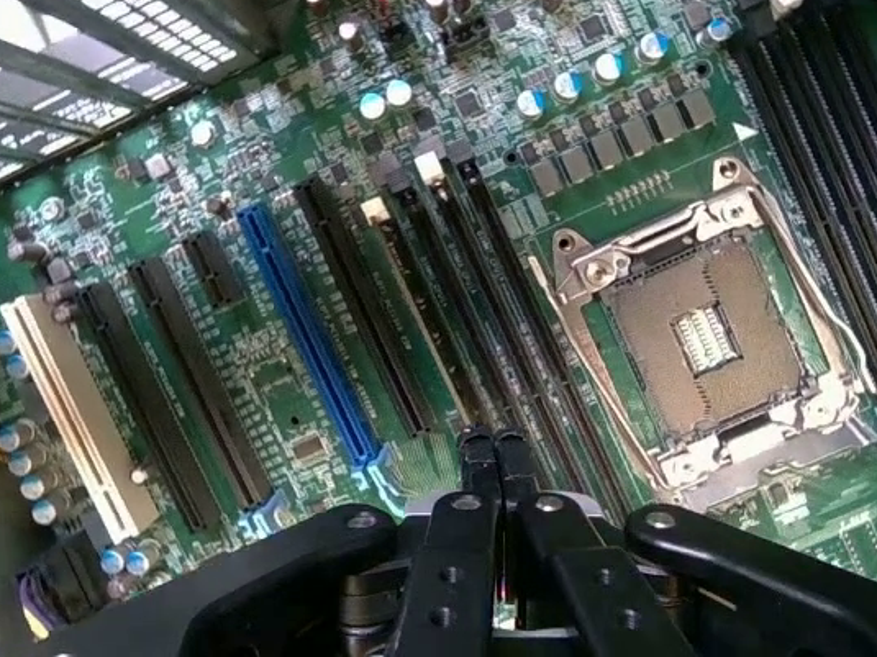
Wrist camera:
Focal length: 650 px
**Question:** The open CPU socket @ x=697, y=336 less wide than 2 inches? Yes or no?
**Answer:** no

